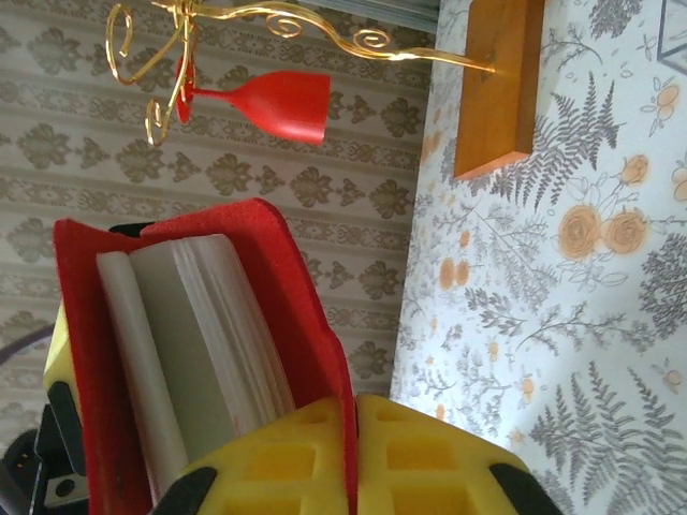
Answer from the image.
> Report the depth value at the point at 561,194.
approx. 325 millimeters
> Report the depth value at the card holder at 193,354.
approx. 85 millimeters
> Report the depth value at the point at 61,114.
approx. 619 millimeters
> Report the depth value at the point at 380,313.
approx. 727 millimeters
> Report the depth value at the point at 247,166.
approx. 676 millimeters
